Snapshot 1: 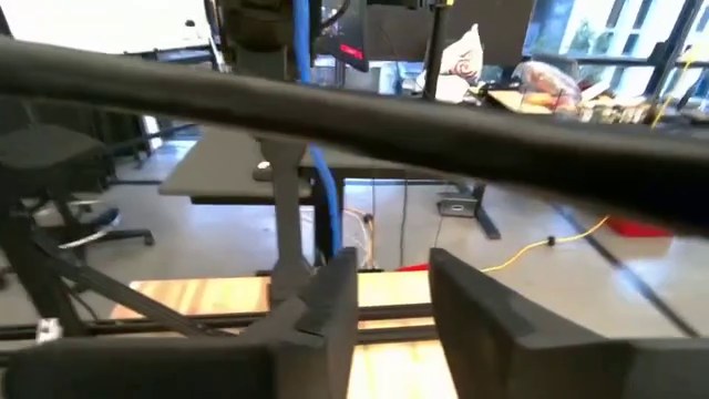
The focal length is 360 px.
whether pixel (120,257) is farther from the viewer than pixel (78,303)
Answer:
Yes.
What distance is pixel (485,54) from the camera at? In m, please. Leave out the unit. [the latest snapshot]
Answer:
3.02
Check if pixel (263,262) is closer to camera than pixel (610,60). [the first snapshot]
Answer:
Yes.
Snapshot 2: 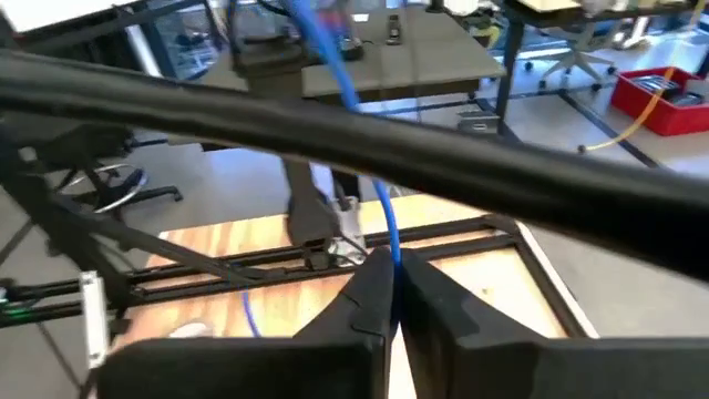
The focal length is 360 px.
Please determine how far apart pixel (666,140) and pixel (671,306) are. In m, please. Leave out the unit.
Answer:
1.30
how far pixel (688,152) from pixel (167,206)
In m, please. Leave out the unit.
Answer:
3.06
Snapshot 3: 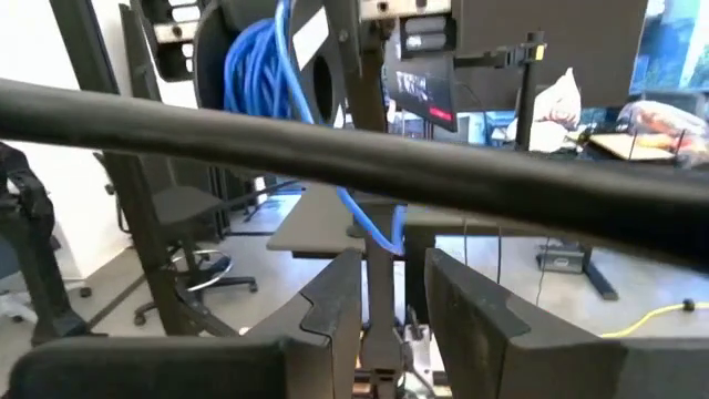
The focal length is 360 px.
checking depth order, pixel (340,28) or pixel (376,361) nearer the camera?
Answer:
pixel (340,28)
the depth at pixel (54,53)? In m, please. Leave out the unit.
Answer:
2.26
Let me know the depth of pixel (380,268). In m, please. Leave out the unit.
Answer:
0.55
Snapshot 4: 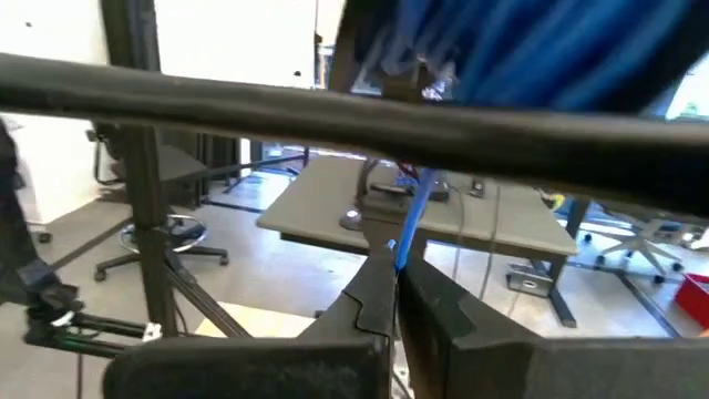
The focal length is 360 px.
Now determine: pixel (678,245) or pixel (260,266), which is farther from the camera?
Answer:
pixel (678,245)
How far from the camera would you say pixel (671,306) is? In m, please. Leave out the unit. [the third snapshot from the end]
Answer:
1.41
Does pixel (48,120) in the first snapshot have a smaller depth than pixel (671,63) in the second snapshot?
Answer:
Yes.
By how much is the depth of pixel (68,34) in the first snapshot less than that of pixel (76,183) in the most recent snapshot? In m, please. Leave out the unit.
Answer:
0.51
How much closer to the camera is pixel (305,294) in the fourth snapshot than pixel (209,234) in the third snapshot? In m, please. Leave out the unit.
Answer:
0.76
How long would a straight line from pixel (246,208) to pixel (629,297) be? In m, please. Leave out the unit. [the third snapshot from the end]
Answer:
1.85
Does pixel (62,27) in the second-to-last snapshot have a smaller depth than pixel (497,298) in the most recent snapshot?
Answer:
Yes.
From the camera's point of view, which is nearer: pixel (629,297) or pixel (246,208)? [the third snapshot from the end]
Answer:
pixel (629,297)
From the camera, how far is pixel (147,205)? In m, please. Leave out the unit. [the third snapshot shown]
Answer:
0.54
